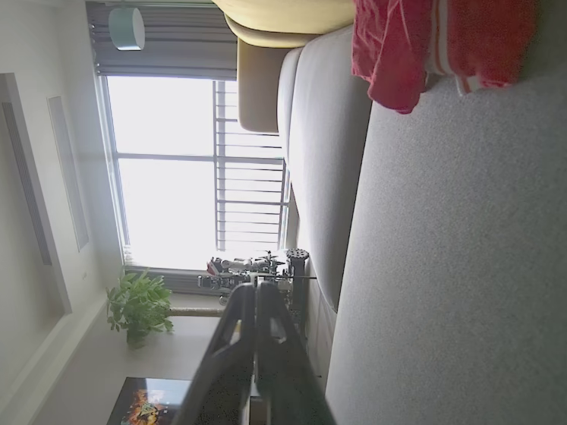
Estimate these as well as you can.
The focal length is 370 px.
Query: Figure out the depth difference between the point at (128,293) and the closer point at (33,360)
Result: ~0.66 metres.
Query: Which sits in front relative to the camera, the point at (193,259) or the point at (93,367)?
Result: The point at (93,367).
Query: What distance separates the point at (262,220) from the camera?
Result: ~4.14 metres.
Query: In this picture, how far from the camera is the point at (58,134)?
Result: ~3.23 metres.
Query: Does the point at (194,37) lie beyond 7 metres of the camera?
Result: No.
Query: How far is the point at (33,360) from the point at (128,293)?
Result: ~0.99 metres.
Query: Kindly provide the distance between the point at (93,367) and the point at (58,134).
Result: ~2.18 metres.
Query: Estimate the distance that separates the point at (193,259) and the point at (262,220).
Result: ~0.92 metres.
